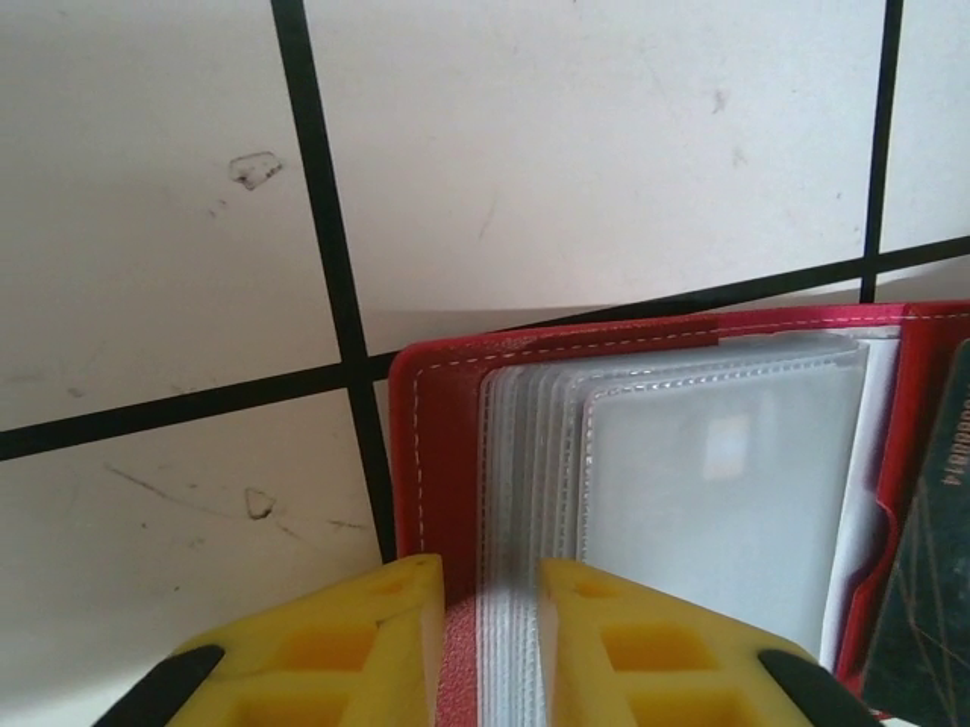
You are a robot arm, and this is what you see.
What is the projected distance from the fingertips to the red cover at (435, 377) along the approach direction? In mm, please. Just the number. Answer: 9
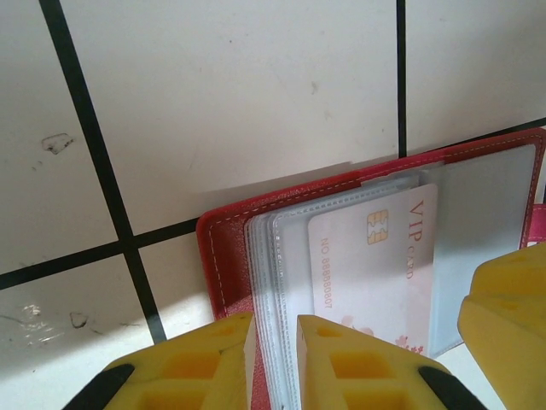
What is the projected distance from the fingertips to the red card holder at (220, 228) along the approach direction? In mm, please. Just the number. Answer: 15
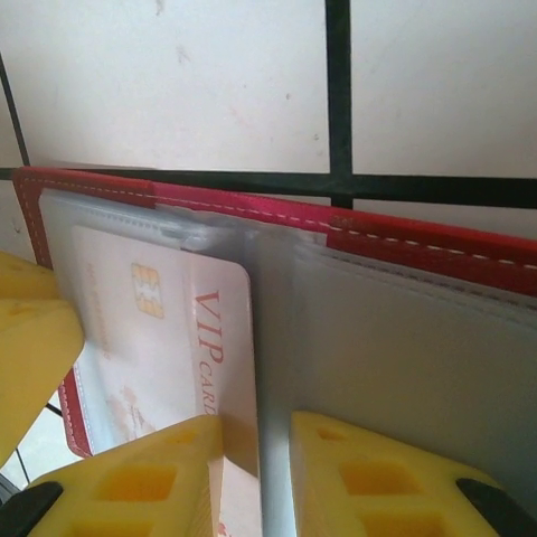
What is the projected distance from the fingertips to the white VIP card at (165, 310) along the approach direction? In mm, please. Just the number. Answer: 13
